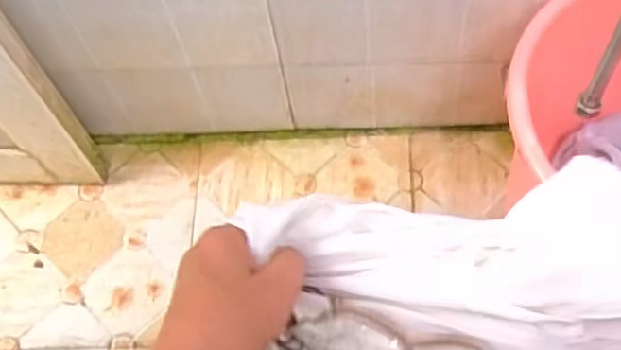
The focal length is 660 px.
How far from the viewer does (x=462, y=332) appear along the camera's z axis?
365 mm

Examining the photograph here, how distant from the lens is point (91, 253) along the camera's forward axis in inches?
35.55

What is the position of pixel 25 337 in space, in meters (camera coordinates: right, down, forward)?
(-0.357, 0.205, 0.862)

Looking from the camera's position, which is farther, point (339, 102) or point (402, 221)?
point (339, 102)

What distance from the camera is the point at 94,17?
0.772 meters

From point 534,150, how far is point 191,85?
1.523 feet

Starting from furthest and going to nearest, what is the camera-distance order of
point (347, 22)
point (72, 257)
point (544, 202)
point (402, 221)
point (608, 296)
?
1. point (72, 257)
2. point (347, 22)
3. point (402, 221)
4. point (544, 202)
5. point (608, 296)

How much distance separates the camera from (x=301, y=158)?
0.945 meters

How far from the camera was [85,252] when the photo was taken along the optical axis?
904 millimetres

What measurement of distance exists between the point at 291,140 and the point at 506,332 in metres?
0.635

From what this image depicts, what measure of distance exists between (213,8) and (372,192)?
320mm

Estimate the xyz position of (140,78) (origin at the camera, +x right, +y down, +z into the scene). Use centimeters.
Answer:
(-21.4, -12.1, 87.7)

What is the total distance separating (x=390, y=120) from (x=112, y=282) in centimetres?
43.4

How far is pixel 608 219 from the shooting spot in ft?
1.112

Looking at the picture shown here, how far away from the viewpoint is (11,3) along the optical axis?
0.741 meters

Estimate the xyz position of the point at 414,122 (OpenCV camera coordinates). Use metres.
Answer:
(0.148, -0.074, 0.932)

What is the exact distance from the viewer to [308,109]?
3.054ft

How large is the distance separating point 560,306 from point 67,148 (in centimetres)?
68.5

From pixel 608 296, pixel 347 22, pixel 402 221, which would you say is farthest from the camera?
pixel 347 22

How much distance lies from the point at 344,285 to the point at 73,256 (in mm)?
614

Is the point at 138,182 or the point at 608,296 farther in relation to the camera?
the point at 138,182

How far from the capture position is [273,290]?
1.198 ft

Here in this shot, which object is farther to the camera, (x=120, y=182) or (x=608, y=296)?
(x=120, y=182)
